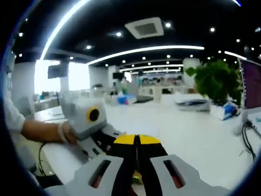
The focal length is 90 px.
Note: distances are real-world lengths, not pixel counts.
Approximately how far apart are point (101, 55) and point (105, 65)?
1814mm

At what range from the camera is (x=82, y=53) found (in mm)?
3649

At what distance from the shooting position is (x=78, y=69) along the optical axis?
4109 millimetres

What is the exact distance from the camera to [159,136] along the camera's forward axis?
8.96 inches

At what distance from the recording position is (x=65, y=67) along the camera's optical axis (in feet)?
10.74

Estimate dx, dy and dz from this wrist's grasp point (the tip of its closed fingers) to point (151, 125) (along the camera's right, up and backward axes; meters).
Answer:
(0.048, -0.057, -0.176)

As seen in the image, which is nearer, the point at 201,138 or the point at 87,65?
the point at 201,138

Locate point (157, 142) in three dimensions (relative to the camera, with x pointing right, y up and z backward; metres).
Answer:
(0.026, -0.054, -0.086)

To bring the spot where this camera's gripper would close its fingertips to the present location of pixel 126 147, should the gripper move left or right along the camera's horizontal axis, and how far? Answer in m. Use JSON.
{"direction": "left", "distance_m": 0.020}

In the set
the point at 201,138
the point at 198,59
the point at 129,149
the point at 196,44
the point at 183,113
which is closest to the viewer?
the point at 129,149

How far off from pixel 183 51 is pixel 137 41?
113.91 inches

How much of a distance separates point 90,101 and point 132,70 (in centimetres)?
575.9

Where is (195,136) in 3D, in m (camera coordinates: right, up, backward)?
(0.173, -0.119, -0.183)

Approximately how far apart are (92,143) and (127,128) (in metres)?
0.18

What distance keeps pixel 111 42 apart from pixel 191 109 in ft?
12.78

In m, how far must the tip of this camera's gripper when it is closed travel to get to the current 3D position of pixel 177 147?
0.12

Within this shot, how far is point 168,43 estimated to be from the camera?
330.4cm

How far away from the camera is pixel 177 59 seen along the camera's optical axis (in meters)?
4.82

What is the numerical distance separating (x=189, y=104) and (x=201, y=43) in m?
4.24

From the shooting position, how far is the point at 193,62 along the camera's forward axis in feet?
14.02

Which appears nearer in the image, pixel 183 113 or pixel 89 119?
pixel 89 119

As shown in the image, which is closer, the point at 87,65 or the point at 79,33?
the point at 79,33

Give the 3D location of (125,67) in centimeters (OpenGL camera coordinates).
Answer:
(-70.2, 188.4, -580.4)

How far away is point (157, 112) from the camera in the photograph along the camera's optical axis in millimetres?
436

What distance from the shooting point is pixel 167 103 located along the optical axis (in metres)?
0.62

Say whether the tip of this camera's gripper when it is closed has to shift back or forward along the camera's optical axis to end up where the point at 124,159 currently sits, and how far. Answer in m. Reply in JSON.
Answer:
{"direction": "back", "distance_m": 0.073}

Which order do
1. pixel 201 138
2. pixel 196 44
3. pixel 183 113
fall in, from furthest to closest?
pixel 196 44
pixel 183 113
pixel 201 138
